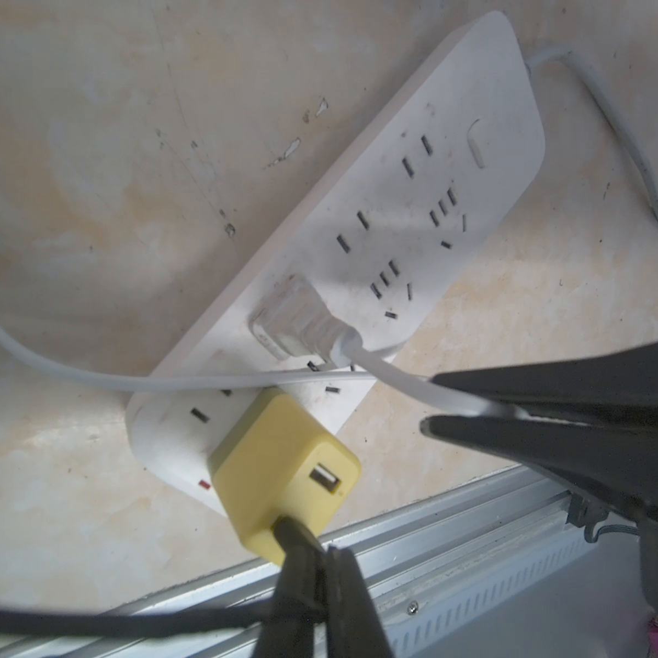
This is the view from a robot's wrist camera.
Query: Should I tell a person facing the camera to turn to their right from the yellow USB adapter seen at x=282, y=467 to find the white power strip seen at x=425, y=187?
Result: no
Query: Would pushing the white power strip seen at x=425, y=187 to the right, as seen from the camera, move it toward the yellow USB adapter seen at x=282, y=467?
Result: no
